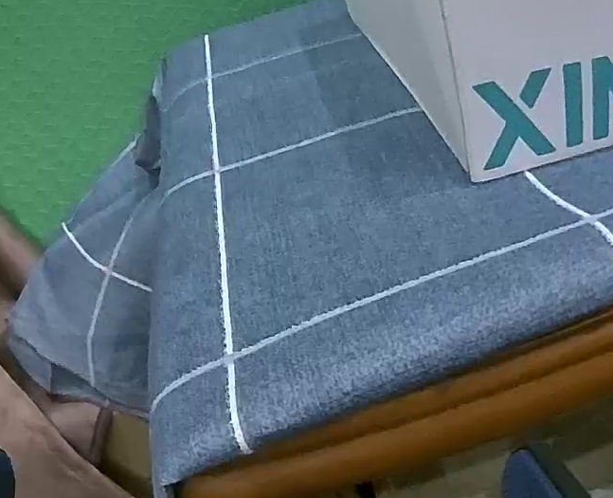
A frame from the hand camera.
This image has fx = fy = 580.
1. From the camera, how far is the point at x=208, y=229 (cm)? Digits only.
25.3
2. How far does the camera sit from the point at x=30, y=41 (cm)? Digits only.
51.3
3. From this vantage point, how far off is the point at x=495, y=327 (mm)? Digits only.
164
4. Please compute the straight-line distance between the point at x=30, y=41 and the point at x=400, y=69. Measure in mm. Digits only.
403
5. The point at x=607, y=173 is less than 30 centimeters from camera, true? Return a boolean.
True
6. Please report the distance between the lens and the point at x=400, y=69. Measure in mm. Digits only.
302
